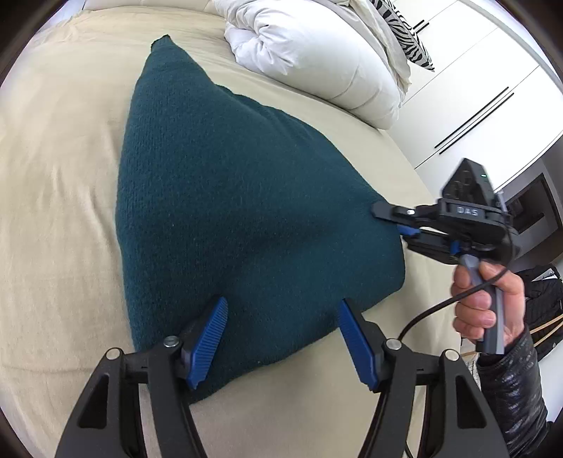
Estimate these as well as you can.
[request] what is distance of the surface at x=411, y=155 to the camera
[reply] 1323 mm
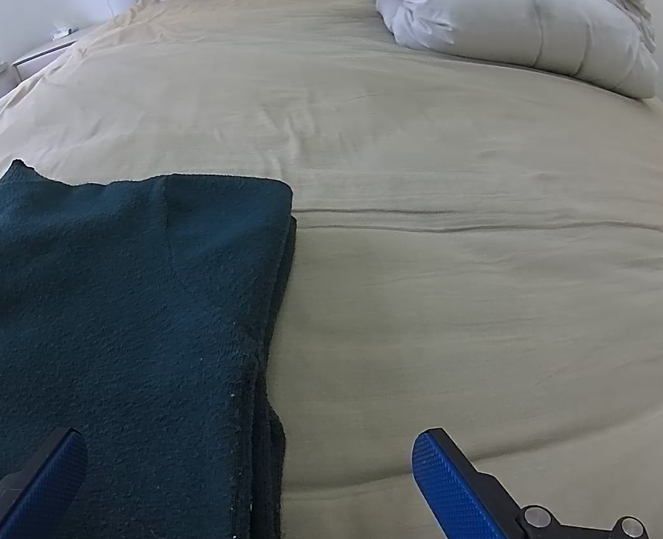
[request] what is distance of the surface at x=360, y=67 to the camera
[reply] 490 mm
